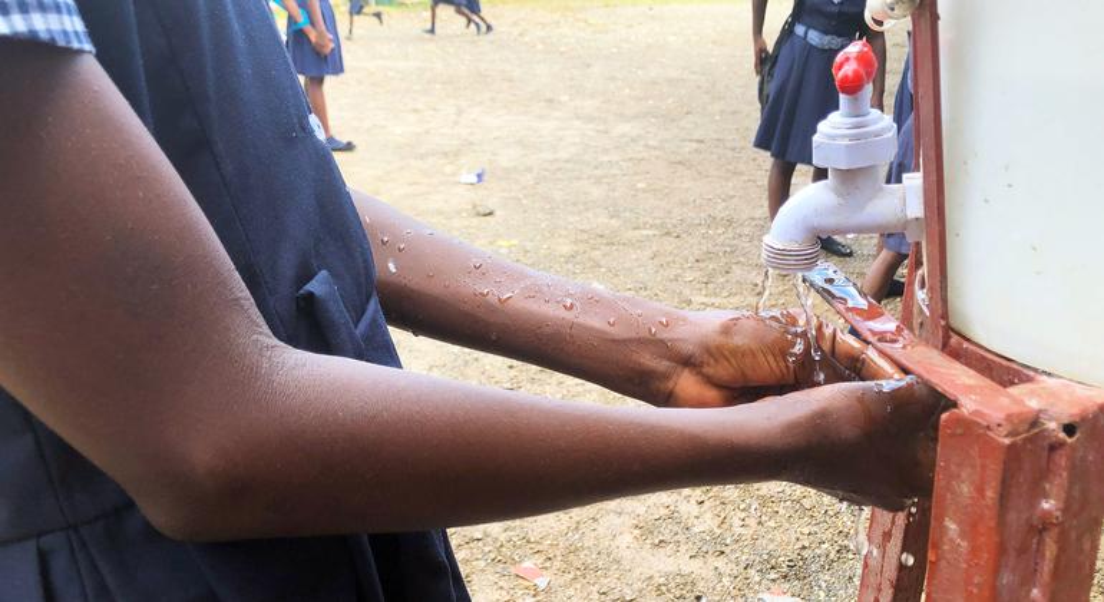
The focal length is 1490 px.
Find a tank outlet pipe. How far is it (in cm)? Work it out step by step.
Location: (846, 178)
Endpoints: (809, 270), (872, 49)
Apparent size = √((872 − 809)² + (270 − 49)²) = 230 px
Physical size ≈ 10.0 cm
Depth = focal length × physical size ÷ apparent size = 1490 × 10.0 ÷ 230 = 64.8 cm
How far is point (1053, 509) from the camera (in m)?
0.563
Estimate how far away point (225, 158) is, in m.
0.544
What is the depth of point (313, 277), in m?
0.576
